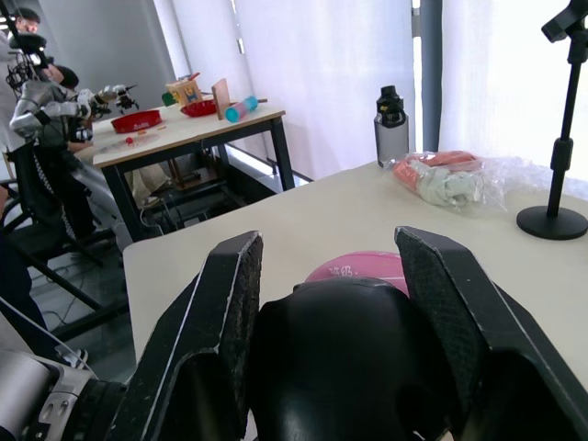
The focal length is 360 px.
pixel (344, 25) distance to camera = 47.1 in
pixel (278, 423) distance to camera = 2.5 in
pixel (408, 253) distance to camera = 3.6 in
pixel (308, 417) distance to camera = 2.4 in
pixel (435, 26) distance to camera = 35.2 in
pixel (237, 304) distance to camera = 2.7 in
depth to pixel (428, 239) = 3.2 in
